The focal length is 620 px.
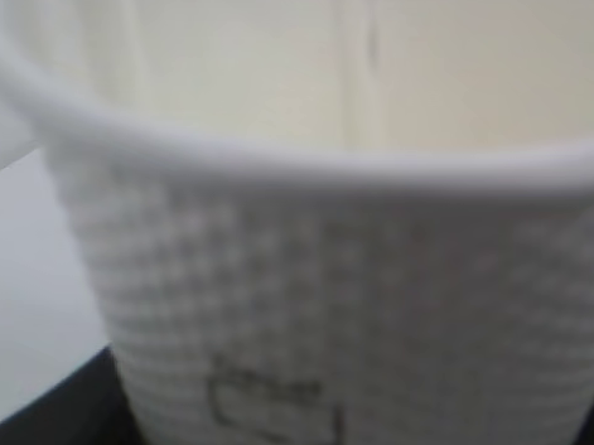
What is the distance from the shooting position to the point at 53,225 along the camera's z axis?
47.7cm

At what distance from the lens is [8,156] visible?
1.856 feet

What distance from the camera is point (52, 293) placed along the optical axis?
40.9cm

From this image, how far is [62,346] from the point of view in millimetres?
368

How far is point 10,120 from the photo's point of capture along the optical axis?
0.56m

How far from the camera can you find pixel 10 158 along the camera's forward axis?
0.57 metres

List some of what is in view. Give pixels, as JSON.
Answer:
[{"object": "stream", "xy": [349, 35]}, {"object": "cup", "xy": [349, 275]}]

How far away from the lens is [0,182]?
1.765 feet

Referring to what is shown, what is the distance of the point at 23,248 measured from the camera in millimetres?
453

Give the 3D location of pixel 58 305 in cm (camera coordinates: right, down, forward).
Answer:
(-14.5, 5.0, 39.8)
